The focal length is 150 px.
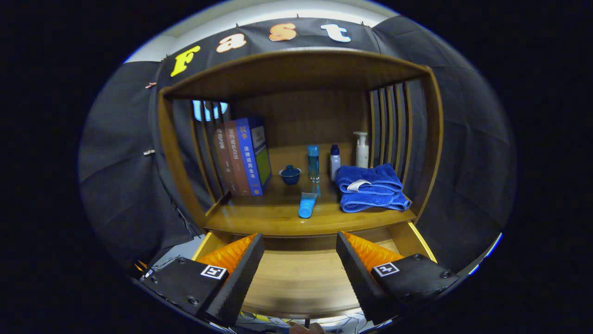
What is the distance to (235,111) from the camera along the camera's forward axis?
1.680 feet

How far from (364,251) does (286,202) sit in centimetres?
34.8

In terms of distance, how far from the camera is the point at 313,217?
35.3cm

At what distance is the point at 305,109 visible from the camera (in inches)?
20.07

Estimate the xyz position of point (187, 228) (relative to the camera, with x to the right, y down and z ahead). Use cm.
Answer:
(-112.9, 63.5, 111.1)

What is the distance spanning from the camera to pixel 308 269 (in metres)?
0.308

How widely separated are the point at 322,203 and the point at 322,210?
0.032 metres

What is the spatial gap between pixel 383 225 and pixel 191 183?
1276 mm

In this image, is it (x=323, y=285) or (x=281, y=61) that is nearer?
(x=281, y=61)

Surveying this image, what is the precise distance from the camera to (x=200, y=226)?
30.0cm

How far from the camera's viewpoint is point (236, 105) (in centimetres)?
50.1

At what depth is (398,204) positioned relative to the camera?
31.1 centimetres

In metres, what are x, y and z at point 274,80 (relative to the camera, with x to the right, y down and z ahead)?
(-0.061, -0.257, 0.301)

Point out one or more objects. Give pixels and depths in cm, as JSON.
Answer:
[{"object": "wooden drawer", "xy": [301, 282], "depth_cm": 27.0}, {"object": "blue tube", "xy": [307, 205], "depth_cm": 38.4}, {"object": "small blue lidded cup", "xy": [290, 175], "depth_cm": 50.0}, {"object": "white pump bottle", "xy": [362, 149], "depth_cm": 47.8}, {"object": "countertop", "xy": [278, 218], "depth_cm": 36.3}, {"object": "folded blue towel", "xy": [370, 188], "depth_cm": 33.7}]

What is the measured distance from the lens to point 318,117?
520mm

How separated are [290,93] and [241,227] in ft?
1.706

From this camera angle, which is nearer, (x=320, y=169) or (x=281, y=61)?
(x=281, y=61)

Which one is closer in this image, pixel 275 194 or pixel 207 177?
pixel 207 177
